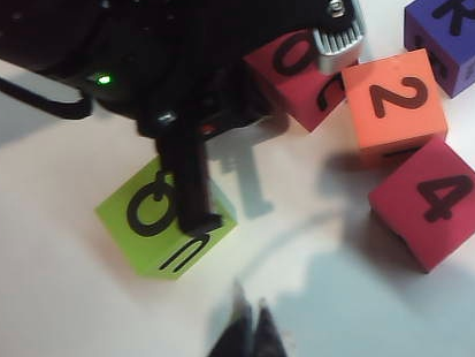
[request] To get the orange block located at (393, 98) out of the picture by the longest sideways route, do I slide it right or left?
[reply] left
[request] Suppose a robot labels objects in order along a horizontal pass, and the orange block located at (393, 98) gets a later label than the lime-green block located at (148, 236). Did it start at the left or right?
[reply] left
[request] Suppose someone rolled the purple block located at (468, 21) directly at the lime-green block located at (148, 236). Would it head toward the right or left of the photo?
[reply] left
[request] Starting a slow downward pan at the top of the picture, which would a viewer see before the other: the orange block located at (393, 98) or the lime-green block located at (148, 236)?
[reply] the orange block
